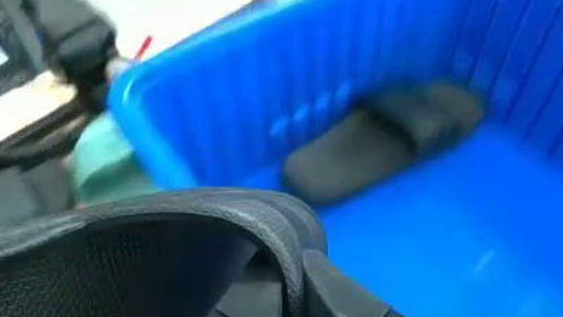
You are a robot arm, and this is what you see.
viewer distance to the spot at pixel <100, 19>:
59 cm
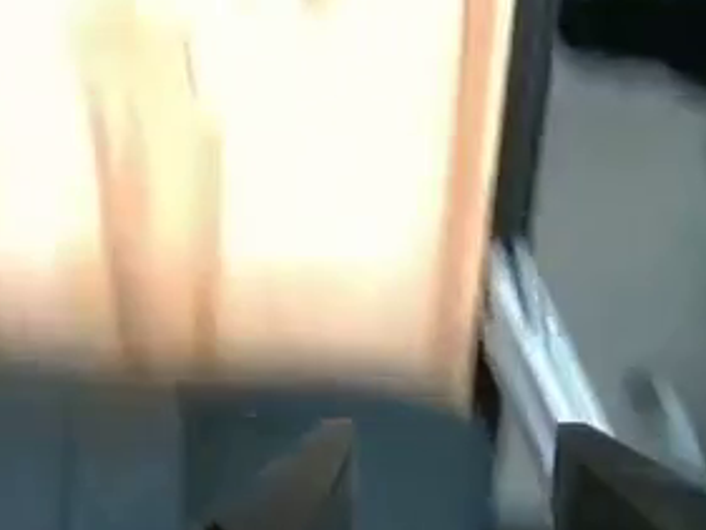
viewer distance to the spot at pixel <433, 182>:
27 cm
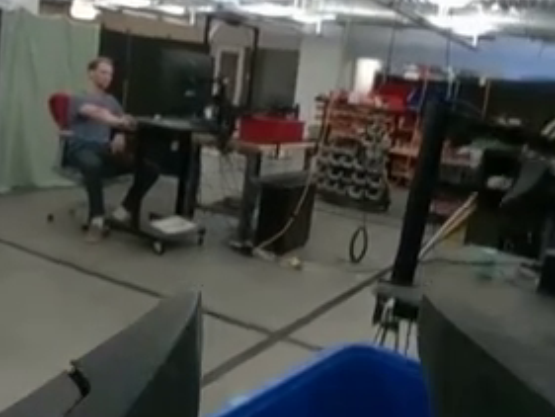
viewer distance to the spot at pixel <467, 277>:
145 cm
